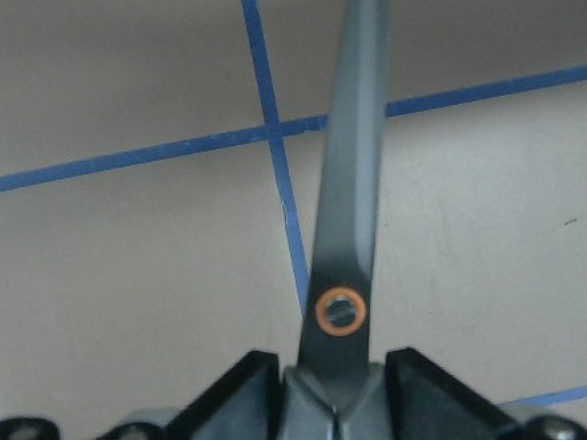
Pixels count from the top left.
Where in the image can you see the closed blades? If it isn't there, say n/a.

<352, 168>

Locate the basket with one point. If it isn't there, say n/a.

n/a

